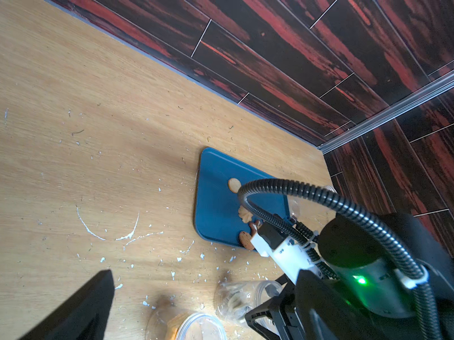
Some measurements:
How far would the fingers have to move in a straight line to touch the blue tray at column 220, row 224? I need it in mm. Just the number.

340

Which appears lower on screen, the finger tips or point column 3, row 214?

the finger tips

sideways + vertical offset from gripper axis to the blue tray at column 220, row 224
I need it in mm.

right by 42, then down by 204

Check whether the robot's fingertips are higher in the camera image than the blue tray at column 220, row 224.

no

